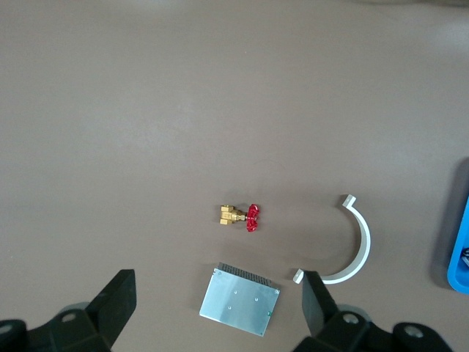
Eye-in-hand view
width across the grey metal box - 128 millimetres
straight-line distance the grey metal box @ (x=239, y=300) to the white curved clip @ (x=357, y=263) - 234 millimetres
